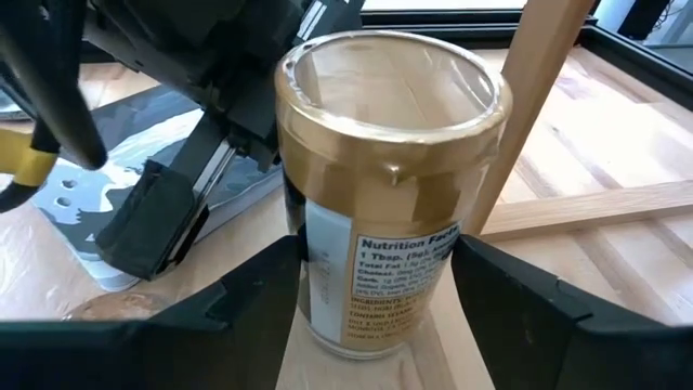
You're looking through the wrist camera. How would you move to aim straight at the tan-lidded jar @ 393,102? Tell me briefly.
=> Adjust 0.2 centimeters to the right and 4.6 centimeters up.
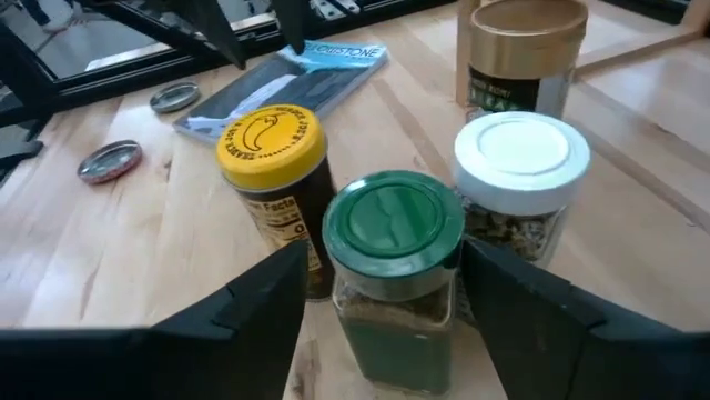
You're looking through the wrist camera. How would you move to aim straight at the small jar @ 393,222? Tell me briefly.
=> Adjust 0.1 centimeters to the right and 1.0 centimeters up.
